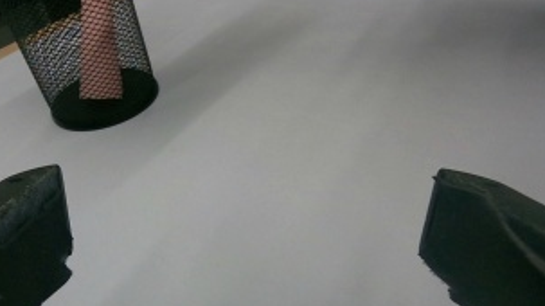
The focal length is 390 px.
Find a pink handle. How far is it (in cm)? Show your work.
Position in the image: (96, 42)
Opposite edges: (81, 41), (116, 41)
Size in the image = 116 - 81 = 35 px
Real size: about 2.1 cm
Distance from the camera = focal length * real size / size in the image = 390 * 2.1 / 35 = 23.4 cm
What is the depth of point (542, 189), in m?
0.18
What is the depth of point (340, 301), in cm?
15.0
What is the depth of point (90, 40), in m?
0.25
